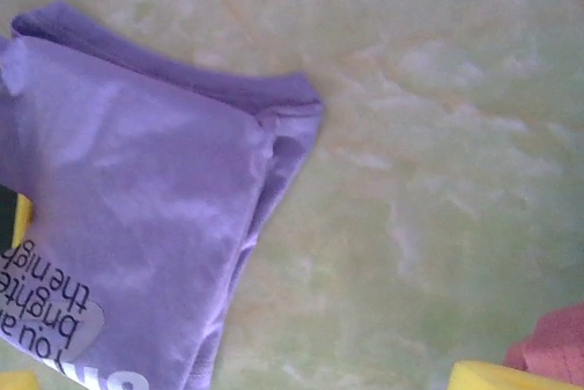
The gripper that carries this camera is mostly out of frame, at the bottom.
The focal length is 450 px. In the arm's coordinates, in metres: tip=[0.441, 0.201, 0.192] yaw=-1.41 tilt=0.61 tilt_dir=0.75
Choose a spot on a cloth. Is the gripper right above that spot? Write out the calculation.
Cloth: at (154, 163)
Going straight down, the gripper lands at: (353, 291)
Error right in the image ≈ -0.116 m
Error up in the image ≈ 0.080 m
Image right, in the arm's axes = (cos(yaw), sin(yaw)) = (cos(-1.41), sin(-1.41)) = (0.160, -0.987)
Image up, in the arm's axes = (-sin(yaw), cos(yaw)) = (0.987, 0.160)
Move = error right × image right + error up × image up = -0.116 × (0.160, -0.987) + 0.080 × (0.987, 0.160) = (0.060, 0.127) m
Goal = tip + move = (0.441, 0.201) + (0.060, 0.127) = (0.501, 0.328) m
Length of the move = √(0.060² + 0.127²) = 0.140 m
Lined up (within 0.02 m)? 0.140 ≥ 0.02, so no
